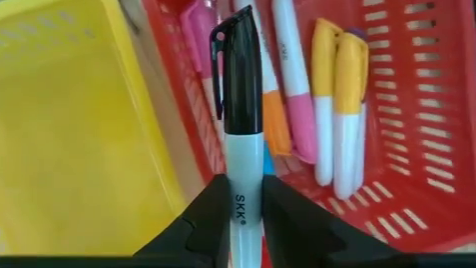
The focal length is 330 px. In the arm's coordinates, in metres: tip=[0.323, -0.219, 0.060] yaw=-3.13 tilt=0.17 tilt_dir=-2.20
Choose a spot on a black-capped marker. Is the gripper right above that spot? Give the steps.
Black-capped marker: pixel (237, 98)
Spot straight below the gripper: (244, 185)
Offset right in the image ~ -0.005 m
Offset up in the image ~ 0.031 m
Image right, in the arm's axes = (cos(yaw), sin(yaw)) = (cos(-3.13), sin(-3.13)) = (-1.000, -0.012)
Image up, in the arm's axes = (-sin(yaw), cos(yaw)) = (0.012, -1.000)
Move = offset right * image right + offset up * image up = -0.005 * (-1.000, -0.012) + 0.031 * (0.012, -1.000) = (0.005, -0.031) m
Target = tip + move = (0.323, -0.219) + (0.005, -0.031) = (0.328, -0.250) m
Length of the move = sqrt(0.005**2 + (-0.031)**2) = 0.031 m
Lined up (within 0.02 m)? 0.031 >= 0.02, so no
